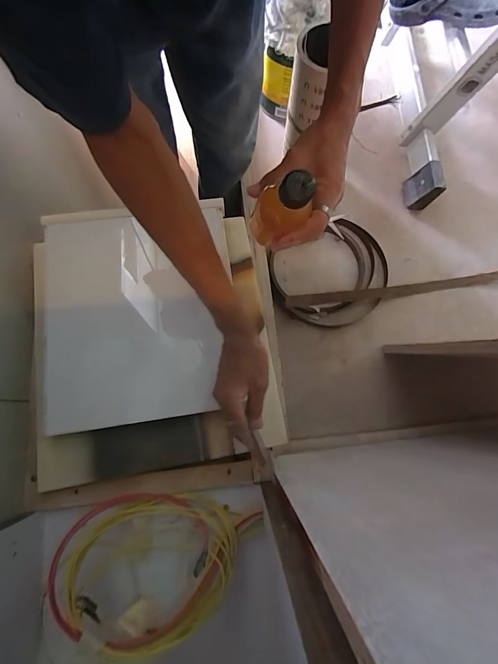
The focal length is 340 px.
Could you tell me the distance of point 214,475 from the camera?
49.1cm

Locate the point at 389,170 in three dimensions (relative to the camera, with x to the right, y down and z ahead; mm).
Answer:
(350, -401, 819)

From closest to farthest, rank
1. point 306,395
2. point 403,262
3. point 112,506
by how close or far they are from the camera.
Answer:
point 112,506, point 306,395, point 403,262

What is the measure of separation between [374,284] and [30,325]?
0.661 m

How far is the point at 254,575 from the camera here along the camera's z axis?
1.600 feet

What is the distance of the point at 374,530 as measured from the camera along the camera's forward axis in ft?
0.738

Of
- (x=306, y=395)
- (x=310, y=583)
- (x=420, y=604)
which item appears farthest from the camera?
(x=306, y=395)

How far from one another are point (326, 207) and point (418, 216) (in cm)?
56.5

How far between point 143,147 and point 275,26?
0.527 m

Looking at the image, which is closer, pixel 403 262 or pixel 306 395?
pixel 306 395

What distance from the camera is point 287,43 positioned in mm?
636

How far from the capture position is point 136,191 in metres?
0.330

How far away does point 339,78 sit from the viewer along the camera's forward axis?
0.331 metres

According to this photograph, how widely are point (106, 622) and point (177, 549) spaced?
119 mm

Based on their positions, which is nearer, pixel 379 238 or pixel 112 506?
pixel 112 506

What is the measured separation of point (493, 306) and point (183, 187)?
0.735m

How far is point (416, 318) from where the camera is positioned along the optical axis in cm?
73.8

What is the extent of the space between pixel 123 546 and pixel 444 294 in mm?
771

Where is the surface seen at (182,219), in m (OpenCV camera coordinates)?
(-0.071, -0.122, 0.361)

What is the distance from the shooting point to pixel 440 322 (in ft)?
2.415

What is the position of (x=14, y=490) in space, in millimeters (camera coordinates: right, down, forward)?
(-307, 208, 451)

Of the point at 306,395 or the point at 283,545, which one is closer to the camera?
the point at 283,545

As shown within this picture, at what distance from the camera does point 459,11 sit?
63.9 cm
